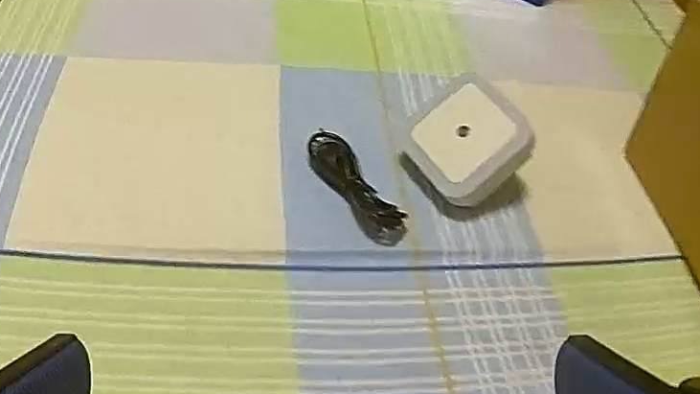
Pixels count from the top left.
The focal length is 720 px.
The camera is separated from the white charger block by 394 millimetres.
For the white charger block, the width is 64 millimetres.
